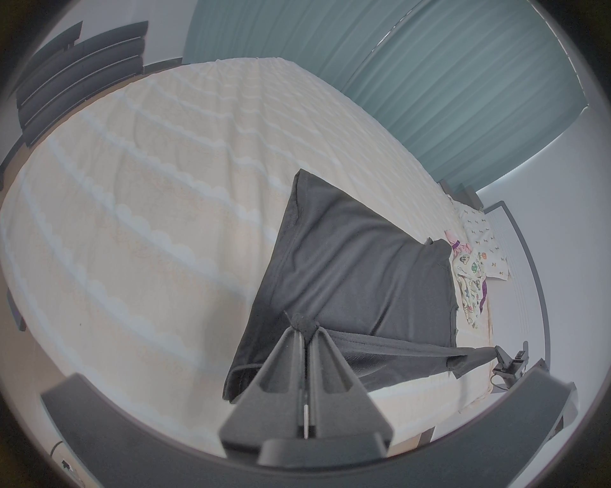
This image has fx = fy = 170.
- Which is further off, the point at column 389, row 372 or the point at column 242, row 358?
- I'd go with the point at column 389, row 372.
- What's the depth of the point at column 422, row 147 in this frame?
- The depth is 1184 mm.
- Q: distance between the point at column 422, row 147 and the point at column 320, row 228?
- roughly 1669 mm
- Checking: how far is the point at column 320, row 228 from my camera right now?
- About 226 mm.
- Which object has the greater depth, the point at column 388, row 183 or the point at column 163, row 219?
- Looks like the point at column 388, row 183.
- What distance is the point at column 402, row 312 from the camera at?
- 256 mm or so.
- Give an estimate of the distance between the point at column 242, row 358 and the point at column 163, row 219.
- Estimated: 157 mm.
